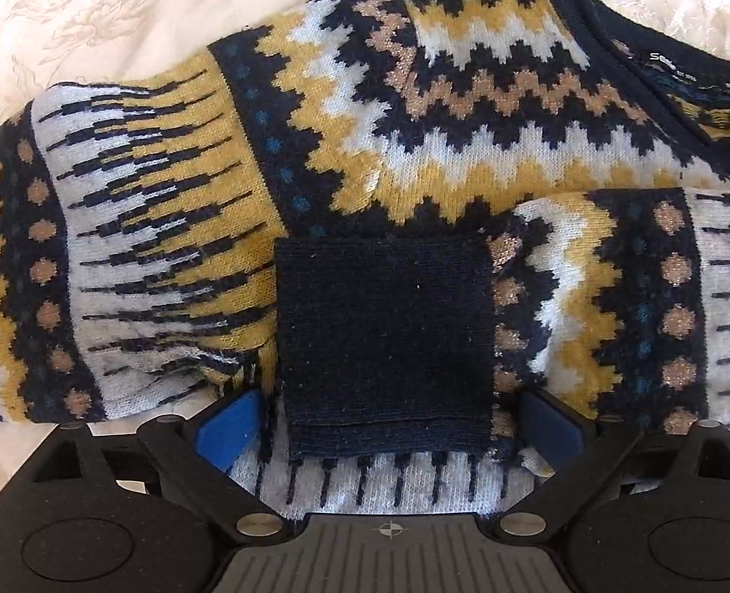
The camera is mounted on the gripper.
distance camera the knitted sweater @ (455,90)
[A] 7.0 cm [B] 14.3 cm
B
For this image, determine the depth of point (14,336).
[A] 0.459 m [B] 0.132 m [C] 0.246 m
B
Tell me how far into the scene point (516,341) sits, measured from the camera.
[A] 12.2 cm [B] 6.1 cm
A
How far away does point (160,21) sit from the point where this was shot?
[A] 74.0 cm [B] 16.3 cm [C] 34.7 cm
B
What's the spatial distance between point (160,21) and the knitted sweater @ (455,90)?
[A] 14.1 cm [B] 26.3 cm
A
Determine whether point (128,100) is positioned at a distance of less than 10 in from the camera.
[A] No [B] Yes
B
